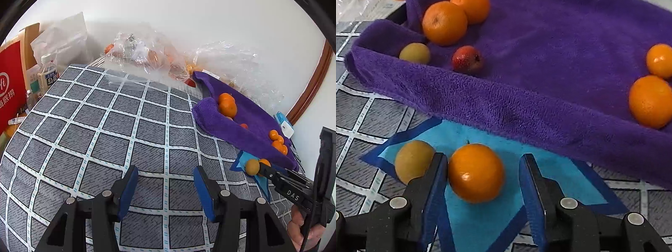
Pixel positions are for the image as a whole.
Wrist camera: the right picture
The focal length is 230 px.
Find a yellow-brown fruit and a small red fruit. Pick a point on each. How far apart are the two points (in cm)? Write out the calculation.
Yellow-brown fruit: pixel (413, 160), depth ~ 11.8 cm
Small red fruit: pixel (466, 58), depth ~ 16.5 cm
Difference across the image ~ 6.9 cm
Depth difference = 16.5 - 11.8 = 4.7 cm
Straight-line distance = sqrt(difference across the image**2 + depth difference**2) = sqrt(6.9**2 + 4.7**2) = 8.3 cm
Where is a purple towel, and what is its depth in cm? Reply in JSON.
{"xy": [552, 42], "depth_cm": 19.9}
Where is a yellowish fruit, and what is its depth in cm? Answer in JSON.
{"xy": [414, 53], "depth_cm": 17.1}
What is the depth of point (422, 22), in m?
0.192
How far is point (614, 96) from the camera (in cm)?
15.6
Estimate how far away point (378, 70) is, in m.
0.155
